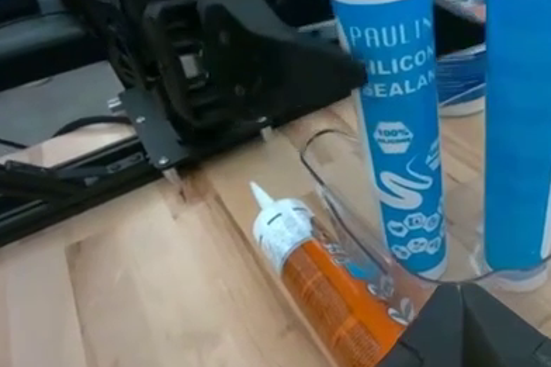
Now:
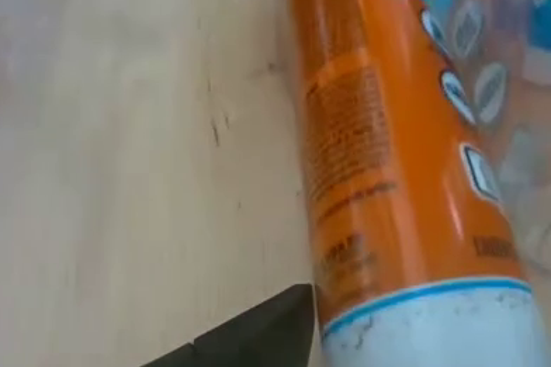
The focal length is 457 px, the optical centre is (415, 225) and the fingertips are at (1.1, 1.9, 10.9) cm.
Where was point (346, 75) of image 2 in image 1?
[352, 328]
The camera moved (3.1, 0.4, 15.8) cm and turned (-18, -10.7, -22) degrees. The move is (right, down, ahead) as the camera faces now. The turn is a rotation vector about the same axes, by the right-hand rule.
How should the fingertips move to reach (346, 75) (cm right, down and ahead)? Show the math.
Match in image 1: (352, 328)
Lens distortion: small
Corrected for the turn = (352, 328) rotated by (18, 10.7, 22) degrees = (431, 171)
Parallax in y = 171 − 75 = 96 px
Pixels from centre = 171 − 225 = -54 px
Depth = (focal length × move down − pixels from centre × move ahead) / parallax = (457 × 0.4 − (-54) × 15.8) / 96 = (182.8 − (-853.2)) / 96 = 1036 / 96 = 10.8 cm
Right of the camera = (x − centre x) × depth / focal length = (346 − 415) × 10.8 / 457 = -1.6 cm
Down from the camera = (y − centre y) × depth / focal length = (75 − 225) × 10.8 / 457 = -3.5 cm
Offset = (right, down, depth) − fingertips = (-1.6, -3.5, 10.8) − (1.1, 1.9, 10.9) = (-2.7, -5.4, -0.1) cm
Between the fingers? no
